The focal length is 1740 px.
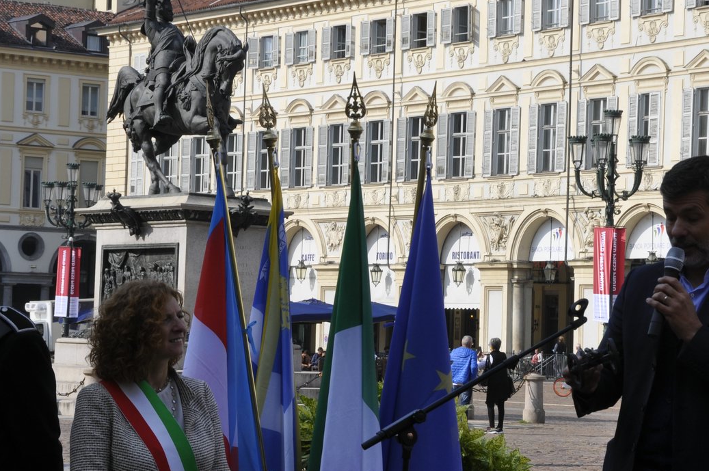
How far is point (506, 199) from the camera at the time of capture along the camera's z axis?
43.0 metres

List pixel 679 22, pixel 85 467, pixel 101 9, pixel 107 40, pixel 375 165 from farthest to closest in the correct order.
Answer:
pixel 101 9 > pixel 107 40 > pixel 375 165 > pixel 679 22 > pixel 85 467

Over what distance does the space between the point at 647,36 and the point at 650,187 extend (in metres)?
3.59

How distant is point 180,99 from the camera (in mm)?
13822

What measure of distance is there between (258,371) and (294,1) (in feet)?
138

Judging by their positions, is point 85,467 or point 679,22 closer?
point 85,467

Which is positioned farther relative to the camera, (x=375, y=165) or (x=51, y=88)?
(x=51, y=88)

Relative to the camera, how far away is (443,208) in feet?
148

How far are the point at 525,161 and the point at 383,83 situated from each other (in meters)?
5.79

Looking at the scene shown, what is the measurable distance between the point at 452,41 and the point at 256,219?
106ft

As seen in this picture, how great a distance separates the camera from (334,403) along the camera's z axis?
7016mm

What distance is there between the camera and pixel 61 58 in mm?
61940

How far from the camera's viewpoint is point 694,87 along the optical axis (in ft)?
128

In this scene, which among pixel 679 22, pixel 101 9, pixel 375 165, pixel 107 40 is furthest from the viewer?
pixel 101 9

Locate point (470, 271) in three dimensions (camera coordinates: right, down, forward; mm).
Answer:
(2962, 907, 44307)

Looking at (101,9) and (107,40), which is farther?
(101,9)

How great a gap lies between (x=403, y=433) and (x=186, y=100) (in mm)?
8283

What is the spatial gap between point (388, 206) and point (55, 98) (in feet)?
67.0

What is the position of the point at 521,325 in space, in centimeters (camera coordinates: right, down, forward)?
(412, 223, 4287)

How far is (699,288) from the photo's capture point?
15.5ft

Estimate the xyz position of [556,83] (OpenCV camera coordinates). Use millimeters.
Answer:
(4924, -3707, 42313)

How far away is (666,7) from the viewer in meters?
39.9

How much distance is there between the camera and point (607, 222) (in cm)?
2852
